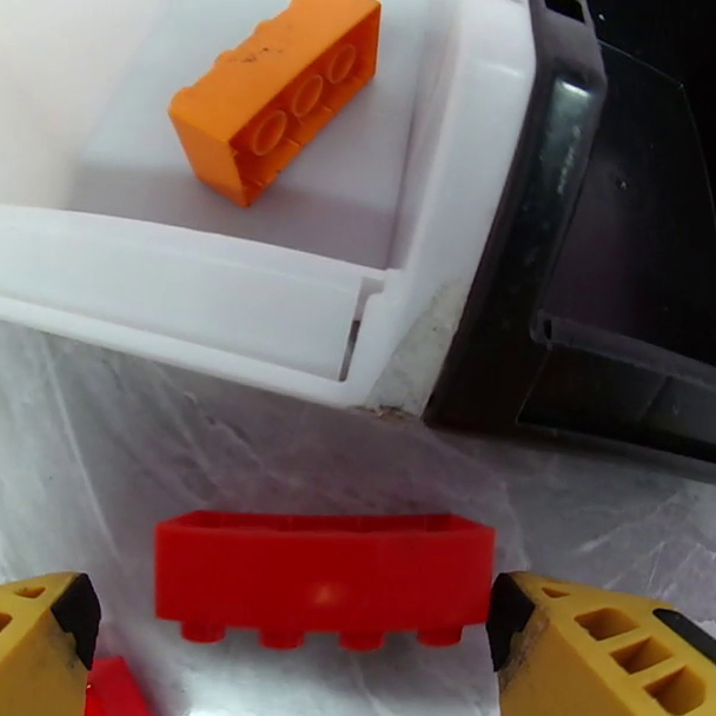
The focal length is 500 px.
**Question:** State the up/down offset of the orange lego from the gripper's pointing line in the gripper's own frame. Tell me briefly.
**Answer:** Moving 3.6 in up aligns it.

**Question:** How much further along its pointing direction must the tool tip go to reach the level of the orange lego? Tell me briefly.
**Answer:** The orange lego: 2.3 in.

